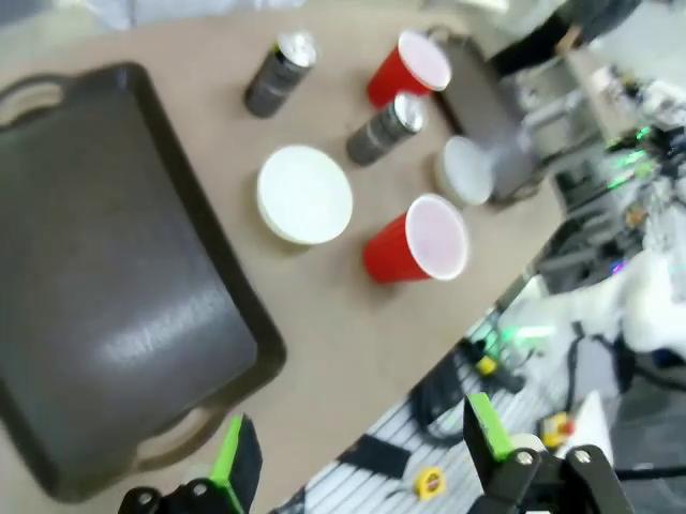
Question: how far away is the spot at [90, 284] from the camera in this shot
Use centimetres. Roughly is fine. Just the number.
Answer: 32

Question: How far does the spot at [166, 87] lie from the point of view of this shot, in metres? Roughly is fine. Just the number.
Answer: 0.40

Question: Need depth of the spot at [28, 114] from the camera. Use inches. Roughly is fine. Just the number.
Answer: 11

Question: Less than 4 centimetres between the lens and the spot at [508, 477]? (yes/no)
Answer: no

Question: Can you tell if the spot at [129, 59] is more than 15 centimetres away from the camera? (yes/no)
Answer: yes

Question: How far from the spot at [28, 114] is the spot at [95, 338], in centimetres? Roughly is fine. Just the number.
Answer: 24

